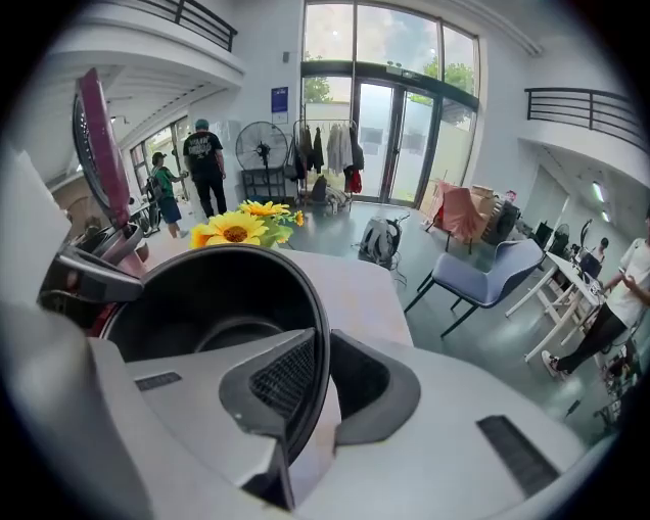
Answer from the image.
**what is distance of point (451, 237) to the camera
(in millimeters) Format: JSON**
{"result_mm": 2084}

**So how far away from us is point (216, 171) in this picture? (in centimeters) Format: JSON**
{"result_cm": 152.4}

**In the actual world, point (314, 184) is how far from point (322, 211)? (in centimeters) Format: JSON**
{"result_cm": 51.7}

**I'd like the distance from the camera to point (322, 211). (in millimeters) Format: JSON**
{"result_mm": 2634}

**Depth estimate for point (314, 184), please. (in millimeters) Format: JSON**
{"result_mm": 2549}

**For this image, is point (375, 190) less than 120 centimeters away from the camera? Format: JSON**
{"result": false}

